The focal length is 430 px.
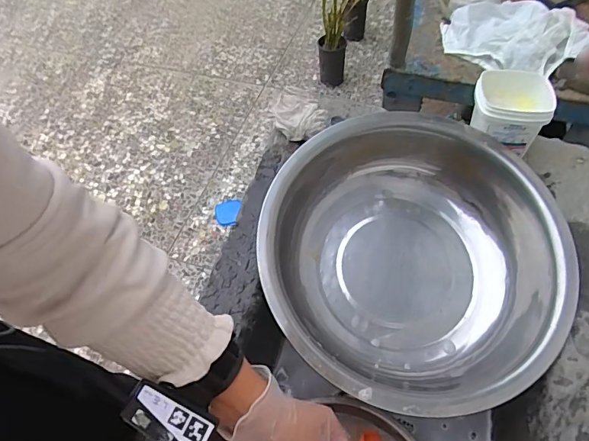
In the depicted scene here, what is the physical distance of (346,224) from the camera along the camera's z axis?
0.654 metres

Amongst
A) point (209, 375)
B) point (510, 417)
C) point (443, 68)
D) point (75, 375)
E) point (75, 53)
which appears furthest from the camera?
point (75, 53)

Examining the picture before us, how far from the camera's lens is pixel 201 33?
2118mm

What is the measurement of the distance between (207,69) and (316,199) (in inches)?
63.19

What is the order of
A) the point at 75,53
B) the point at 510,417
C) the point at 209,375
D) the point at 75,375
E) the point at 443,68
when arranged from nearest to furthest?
the point at 209,375
the point at 510,417
the point at 75,375
the point at 443,68
the point at 75,53

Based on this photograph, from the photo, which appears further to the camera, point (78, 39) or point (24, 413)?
point (78, 39)

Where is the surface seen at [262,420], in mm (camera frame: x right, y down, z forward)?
(-26, 163, 351)

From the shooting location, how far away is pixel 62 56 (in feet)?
6.814

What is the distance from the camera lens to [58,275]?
0.958 feet

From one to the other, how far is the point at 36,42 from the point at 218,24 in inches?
37.16

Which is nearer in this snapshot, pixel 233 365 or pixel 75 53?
pixel 233 365

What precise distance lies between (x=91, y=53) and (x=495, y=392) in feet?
7.452

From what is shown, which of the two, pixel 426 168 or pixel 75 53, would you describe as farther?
pixel 75 53

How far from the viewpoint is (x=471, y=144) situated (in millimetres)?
572

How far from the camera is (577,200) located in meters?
0.578

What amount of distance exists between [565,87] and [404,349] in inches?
21.62

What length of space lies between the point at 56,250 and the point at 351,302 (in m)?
0.413

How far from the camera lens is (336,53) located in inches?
71.10

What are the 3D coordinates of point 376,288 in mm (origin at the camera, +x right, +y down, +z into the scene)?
(120, 99, 624)

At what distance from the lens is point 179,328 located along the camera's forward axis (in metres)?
0.336

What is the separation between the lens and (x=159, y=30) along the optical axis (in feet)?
7.194

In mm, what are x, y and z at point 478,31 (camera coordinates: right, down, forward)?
(368, -376, 841)

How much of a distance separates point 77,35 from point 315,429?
7.858ft
